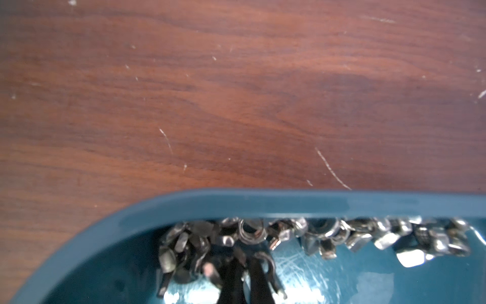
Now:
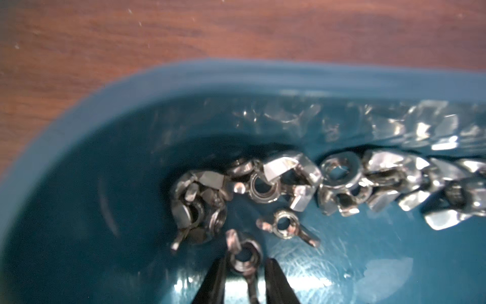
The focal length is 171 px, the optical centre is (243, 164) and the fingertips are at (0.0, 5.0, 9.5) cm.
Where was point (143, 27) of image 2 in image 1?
[139, 82]
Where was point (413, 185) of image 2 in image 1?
[384, 232]
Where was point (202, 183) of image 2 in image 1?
[192, 231]
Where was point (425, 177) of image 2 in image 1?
[395, 222]
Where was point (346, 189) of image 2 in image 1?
[325, 237]
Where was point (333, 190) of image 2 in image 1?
[314, 237]
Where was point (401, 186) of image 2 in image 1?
[374, 232]
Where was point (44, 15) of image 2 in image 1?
[43, 68]
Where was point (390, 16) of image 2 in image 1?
[364, 76]
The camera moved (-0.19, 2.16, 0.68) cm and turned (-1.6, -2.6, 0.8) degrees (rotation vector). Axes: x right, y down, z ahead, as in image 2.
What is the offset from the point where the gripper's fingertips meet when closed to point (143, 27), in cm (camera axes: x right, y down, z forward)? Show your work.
Same point in image 1: (139, 82)
Lens distortion: small
With the camera's turn undone = (139, 82) rotated by (1.6, 2.6, -0.8) degrees = (147, 80)
Disparity in y = 80 - 27 = 53 px
Pixels from centre = 80 - 164 = -84 px
Depth = (focal length * move down - pixels from centre * move ahead) / disparity = (171 * 2.16 - (-84) * 0.68) / 53 = (369.36 - (-57.12)) / 53 = 426.48 / 53 = 8.0 cm
Right of the camera: about -4.7 cm
Down from the camera: about -6.1 cm
From the fingertips = (right, down, depth) - fingertips = (-4.7, -6.1, 8.0) - (0.0, 5.0, 9.5) = (-4.7, -11.1, -1.5) cm
Between the fingers? no
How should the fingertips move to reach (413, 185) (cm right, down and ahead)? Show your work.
Same point in image 1: (384, 232)
Lens distortion: small, but non-square pixels can throw off triangulation
Depth: about 8.5 cm
Right of the camera: about 8.5 cm
Down from the camera: about 0.9 cm
From the fingertips = (right, down, depth) - fingertips = (8.5, 0.9, 8.5) - (0.0, 5.0, 9.5) = (8.5, -4.1, -1.0) cm
Between the fingers? no
